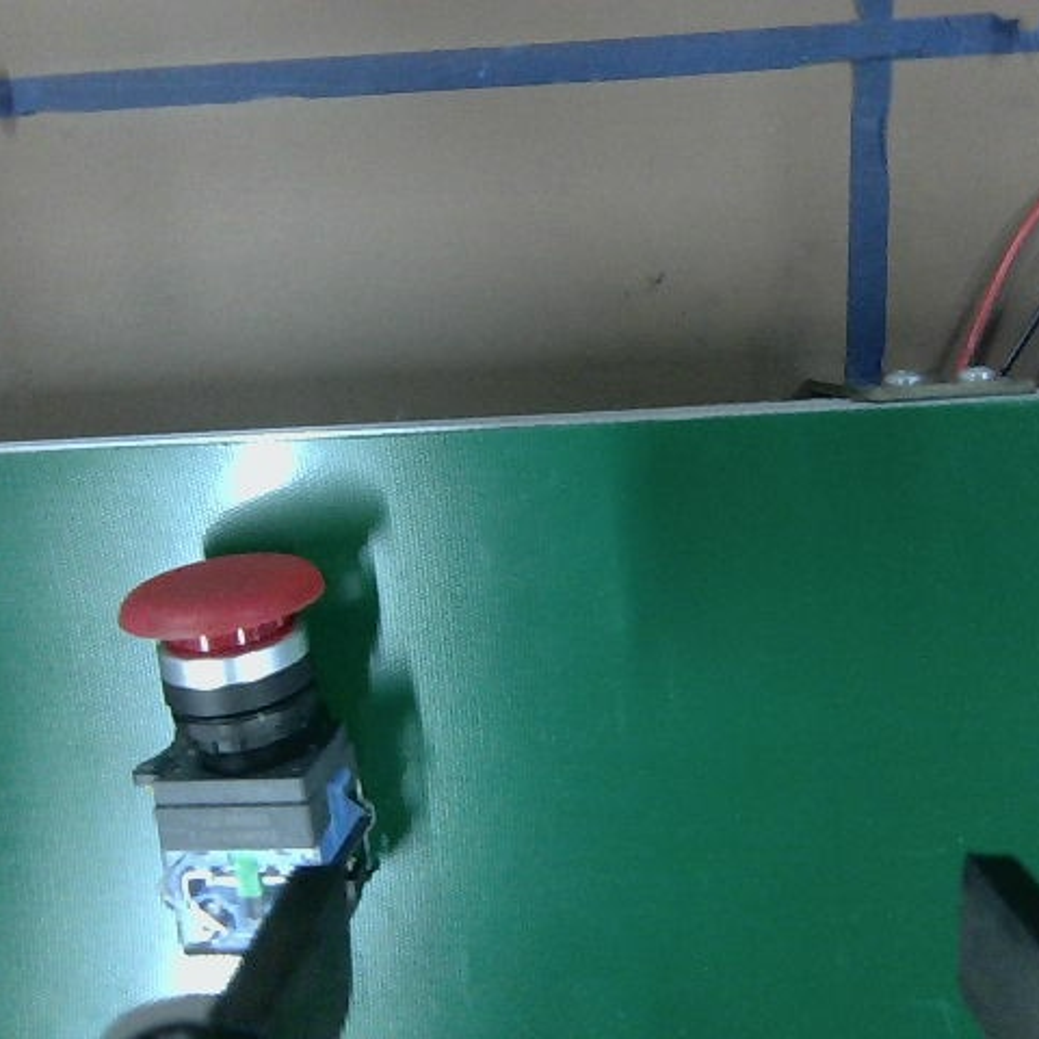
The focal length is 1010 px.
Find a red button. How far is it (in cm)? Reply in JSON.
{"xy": [219, 605], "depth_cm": 19.6}
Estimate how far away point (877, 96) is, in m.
0.258
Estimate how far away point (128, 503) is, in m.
0.219
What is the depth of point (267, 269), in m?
0.280
